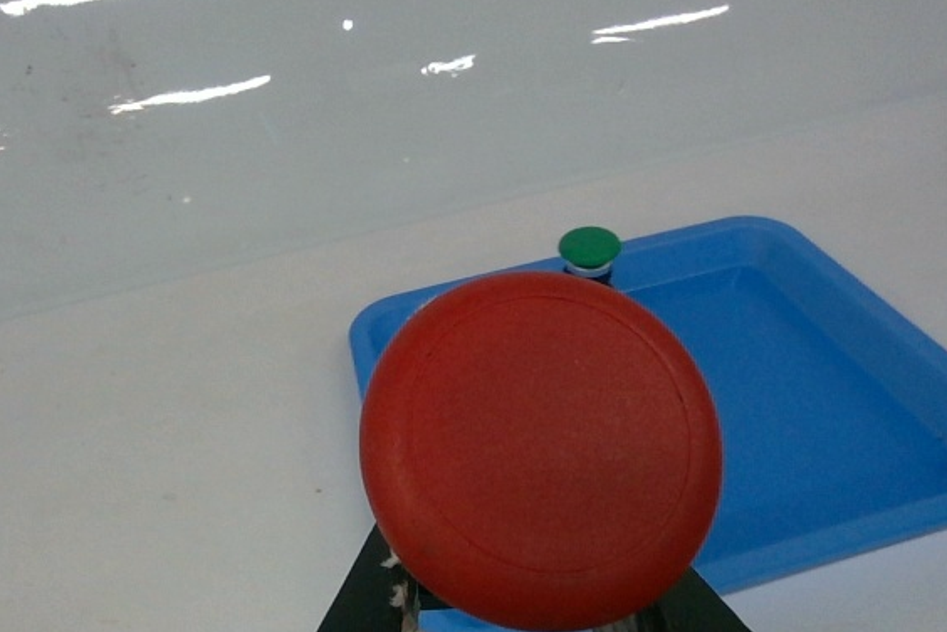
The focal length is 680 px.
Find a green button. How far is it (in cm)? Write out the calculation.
Pixel: (590, 246)
Endpoints: (559, 241), (615, 259)
Span in the image = √((615 - 559)² + (259 - 241)²) = 59 px
Physical span ≈ 3.6 cm
Distance from the camera = focal length · physical span / span in the image = 680 · 3.6 / 59 = 41.5 cm
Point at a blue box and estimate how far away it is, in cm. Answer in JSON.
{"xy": [796, 321], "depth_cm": 45.1}
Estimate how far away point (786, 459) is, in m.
0.368
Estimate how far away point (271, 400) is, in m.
0.458
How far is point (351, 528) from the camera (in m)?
0.375
